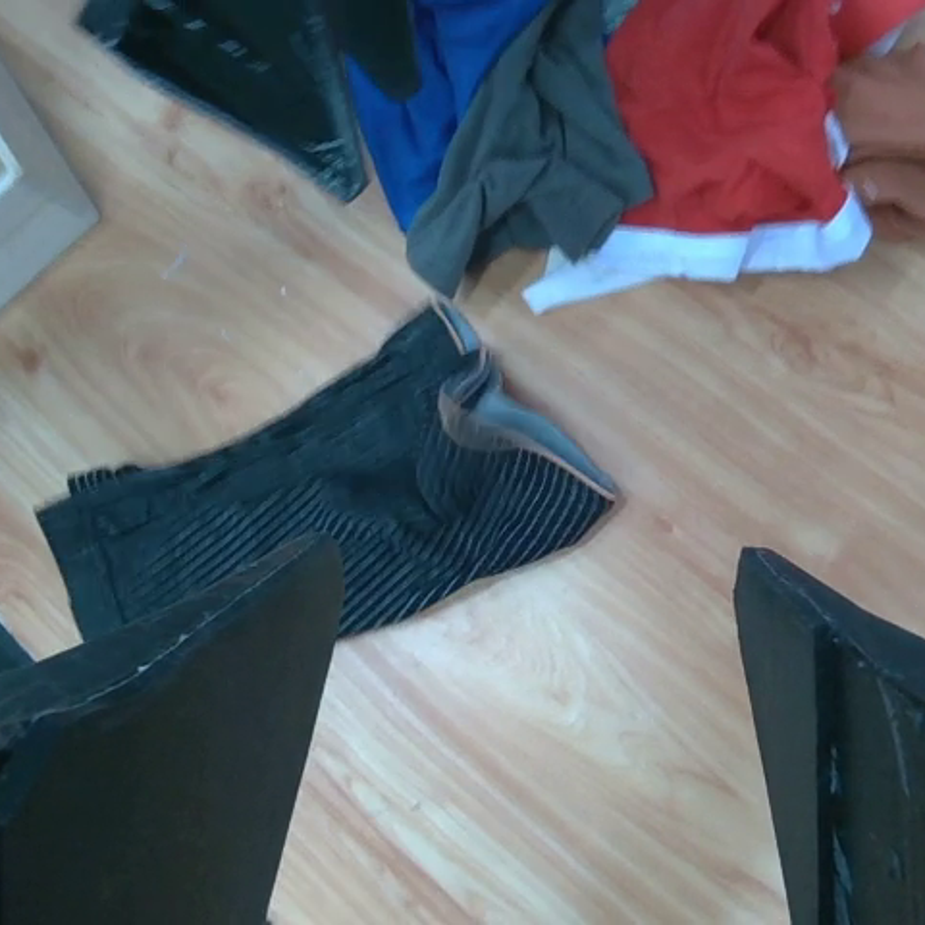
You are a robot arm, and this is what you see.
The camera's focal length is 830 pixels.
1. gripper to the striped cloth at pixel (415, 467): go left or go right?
My answer: left.
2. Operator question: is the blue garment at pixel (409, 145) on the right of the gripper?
no
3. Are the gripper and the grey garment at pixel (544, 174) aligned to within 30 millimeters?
no
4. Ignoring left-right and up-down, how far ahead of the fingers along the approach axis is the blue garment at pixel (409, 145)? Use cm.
Looks like 30.6 centimeters.
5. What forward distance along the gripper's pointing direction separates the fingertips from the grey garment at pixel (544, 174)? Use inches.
Still 9.4 inches.
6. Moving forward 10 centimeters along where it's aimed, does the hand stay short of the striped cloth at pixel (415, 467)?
yes
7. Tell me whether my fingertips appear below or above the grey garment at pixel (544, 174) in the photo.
In the photo, the fingertips are below the grey garment at pixel (544, 174).
